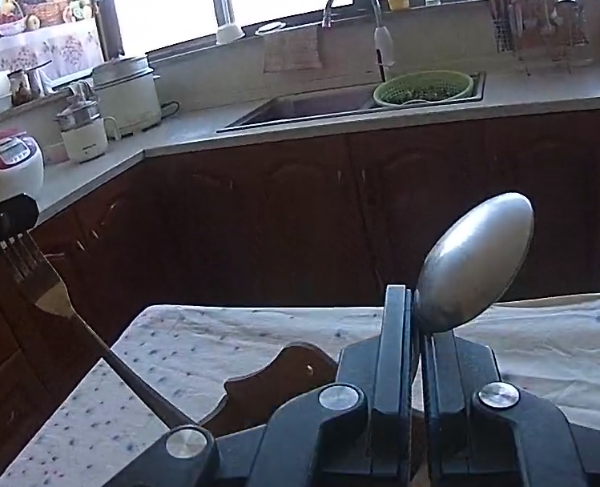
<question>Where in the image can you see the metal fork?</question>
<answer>(38, 276)</answer>
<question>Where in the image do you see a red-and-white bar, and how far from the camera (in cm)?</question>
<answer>I don't see any red-and-white bar in this image.</answer>
